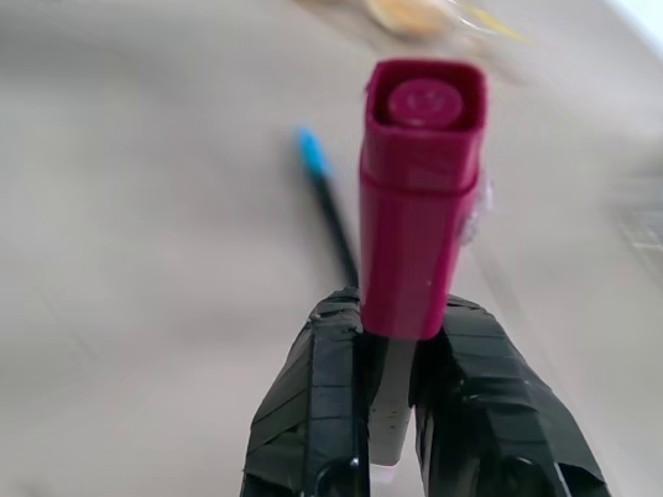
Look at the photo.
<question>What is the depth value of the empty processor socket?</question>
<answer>not visible</answer>
